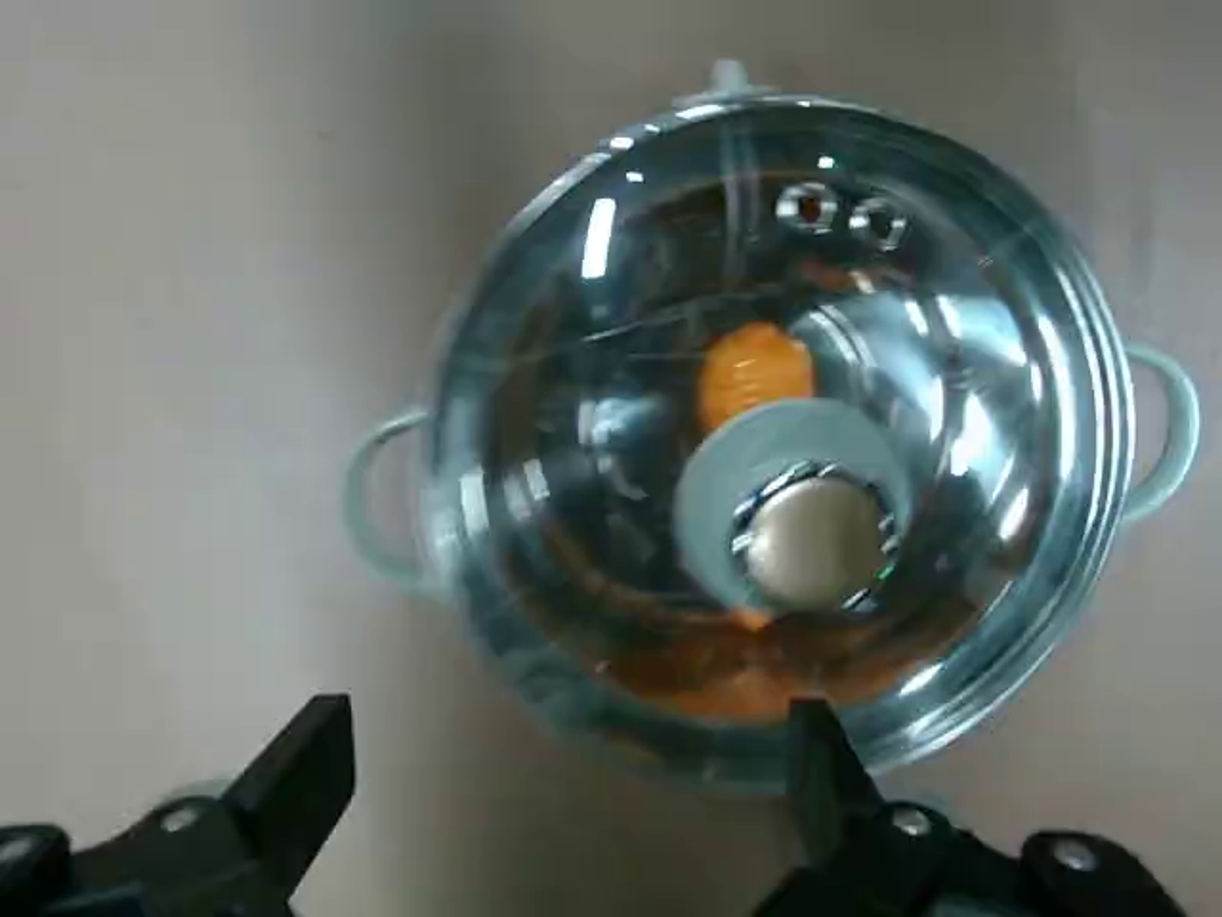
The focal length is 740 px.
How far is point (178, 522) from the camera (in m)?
0.39
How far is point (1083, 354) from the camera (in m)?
0.26
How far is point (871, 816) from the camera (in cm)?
10.0
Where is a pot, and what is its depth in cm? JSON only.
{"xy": [774, 430], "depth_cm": 20.8}
